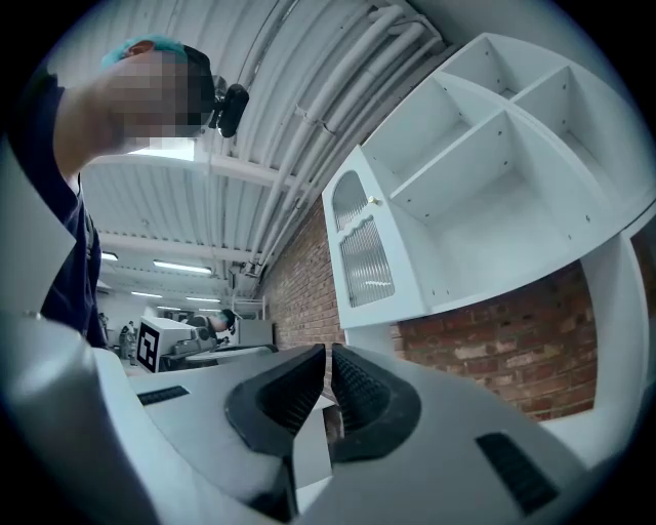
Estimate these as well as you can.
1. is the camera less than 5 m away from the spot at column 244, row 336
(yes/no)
yes
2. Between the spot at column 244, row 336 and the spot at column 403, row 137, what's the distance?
around 2.603 m
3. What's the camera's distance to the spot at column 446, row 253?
around 0.467 m
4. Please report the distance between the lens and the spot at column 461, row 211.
around 0.422 m
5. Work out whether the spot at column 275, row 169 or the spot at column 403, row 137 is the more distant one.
the spot at column 275, row 169
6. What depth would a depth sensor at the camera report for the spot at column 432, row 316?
around 0.527 m
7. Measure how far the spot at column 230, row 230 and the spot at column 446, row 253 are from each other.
around 2.820 m
